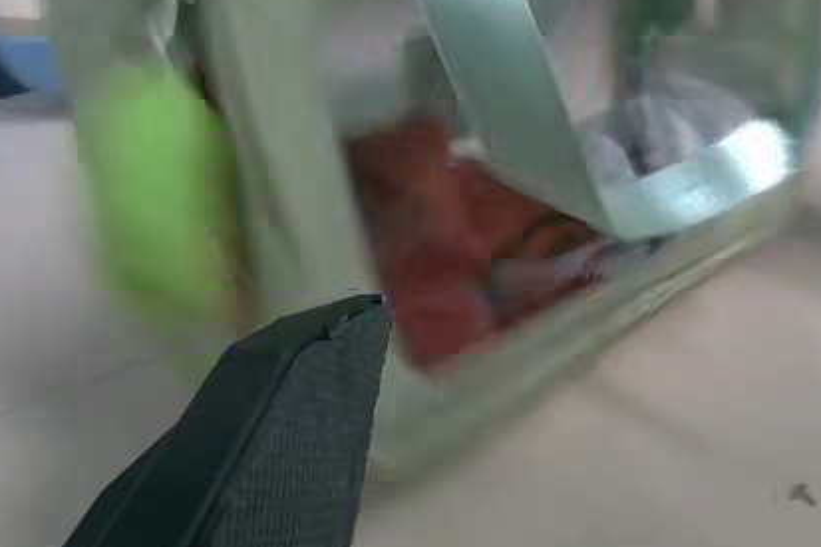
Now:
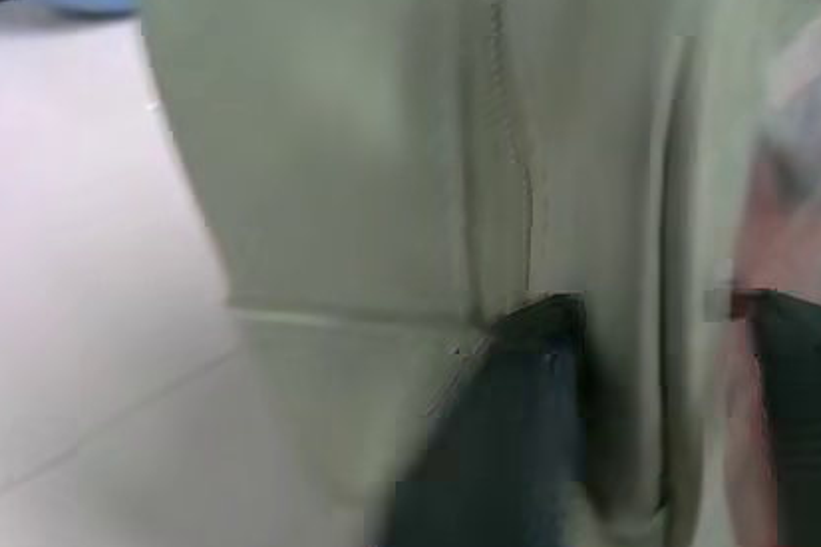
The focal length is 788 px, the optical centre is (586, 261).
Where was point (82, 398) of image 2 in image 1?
[18, 391]
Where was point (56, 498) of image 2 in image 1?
out of view
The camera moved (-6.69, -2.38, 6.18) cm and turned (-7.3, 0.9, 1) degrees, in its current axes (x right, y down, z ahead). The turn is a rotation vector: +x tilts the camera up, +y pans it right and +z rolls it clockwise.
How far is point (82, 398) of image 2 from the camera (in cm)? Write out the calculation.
Same point in image 1: (18, 391)
Lens distortion: too large to triangulate
Depth by eye ≈ 21.8 cm
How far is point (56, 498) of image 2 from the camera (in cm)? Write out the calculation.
Same point in image 1: out of view, so can't triangulate
Depth by eye ≈ 19.3 cm
